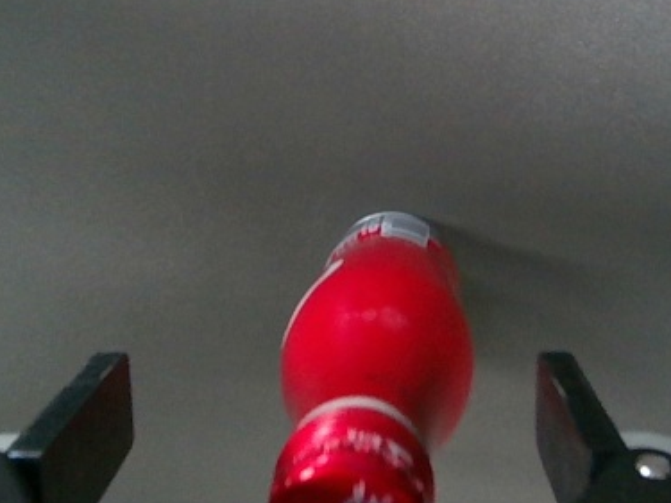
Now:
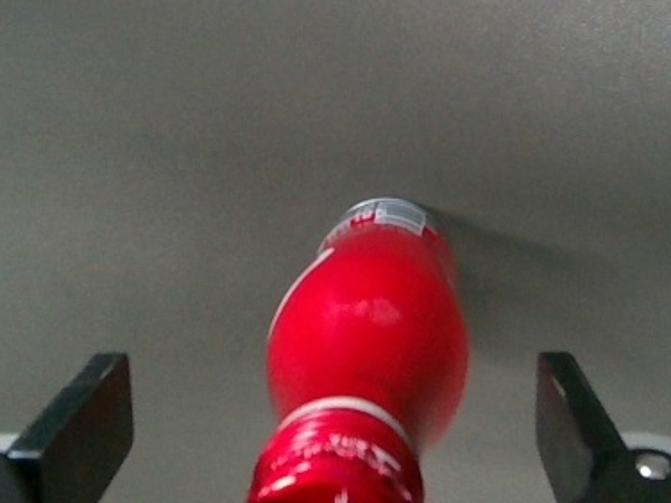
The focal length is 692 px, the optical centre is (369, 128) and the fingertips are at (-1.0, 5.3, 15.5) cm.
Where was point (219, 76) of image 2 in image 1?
[228, 95]
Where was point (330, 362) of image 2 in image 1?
[343, 365]
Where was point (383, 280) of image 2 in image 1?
[391, 289]
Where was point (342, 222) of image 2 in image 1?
[349, 236]
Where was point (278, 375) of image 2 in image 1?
[293, 378]
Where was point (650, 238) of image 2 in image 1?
[649, 248]
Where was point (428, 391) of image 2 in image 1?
[436, 392]
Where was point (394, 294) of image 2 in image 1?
[401, 302]
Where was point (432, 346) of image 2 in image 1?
[439, 351]
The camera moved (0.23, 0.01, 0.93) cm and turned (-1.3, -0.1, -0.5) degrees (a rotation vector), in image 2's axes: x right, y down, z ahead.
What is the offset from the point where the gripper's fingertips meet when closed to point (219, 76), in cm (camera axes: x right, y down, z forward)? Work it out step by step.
Same point in image 1: (228, 95)
Lens distortion: small
Corrected for the turn = (228, 95) rotated by (1.3, 0.1, 0.5) degrees = (229, 78)
Disparity in x = 229 - 219 = 10 px
Pixels from centre = 229 - 369 = -140 px
Depth = (focal length * move right - pixels from centre * move ahead) / disparity = (692 * 0.23 - (-140) * 0.93) / 10 = (159.16 - (-130.2)) / 10 = 289.36 / 10 = 28.9 cm
Right of the camera = (x - centre x) * depth / focal length = (219 - 369) * 28.9 / 692 = -6.3 cm
Down from the camera = (y - centre y) * depth / focal length = (76 - 128) * 28.9 / 692 = -2.2 cm
Offset = (right, down, depth) - fingertips = (-6.3, -2.2, 28.9) - (-1.0, 5.3, 15.5) = (-5.3, -7.5, 13.4) cm
Would the fingertips close on that exact spot? no
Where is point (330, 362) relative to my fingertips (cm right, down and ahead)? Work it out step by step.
Same point in image 1: (343, 365)
Lens distortion: small
Corrected for the turn = (343, 365) rotated by (1.3, 0.1, 0.5) degrees = (342, 347)
Disparity in y = 347 - 362 = -15 px
Pixels from centre = 347 - 128 = 219 px
Depth = (focal length * move down - pixels from centre * move ahead) / disparity = (692 * 0.01 - 219 * 0.93) / (-15) = (6.92 - 203.67) / (-15) = -196.75 / (-15) = 13.1 cm
Right of the camera = (x - centre x) * depth / focal length = (330 - 369) * 13.1 / 692 = -0.7 cm
Down from the camera = (y - centre y) * depth / focal length = (362 - 128) * 13.1 / 692 = 4.4 cm
Offset = (right, down, depth) - fingertips = (-0.7, 4.4, 13.1) - (-1.0, 5.3, 15.5) = (0.3, -0.9, -2.4) cm
Would the fingertips close on that exact spot? maybe
